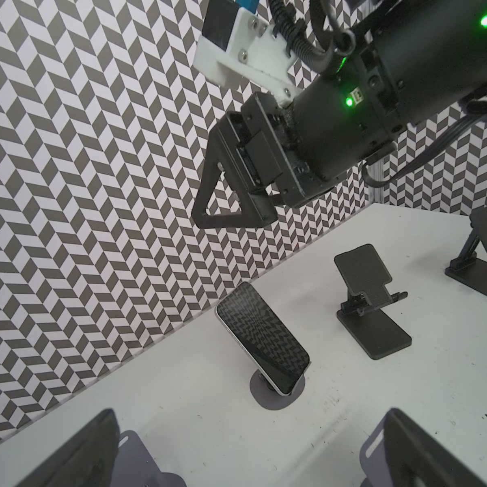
Using clock directions with 12 straight ahead, is the black stand seen at x=371, y=327 nearer 3 o'clock or 9 o'clock for someone behind the camera facing the same way?
Answer: 3 o'clock
Moving the black stand seen at x=371, y=327 the greatest distance sideways to touch a side border, which border, left or right, would it touch?
Answer: left
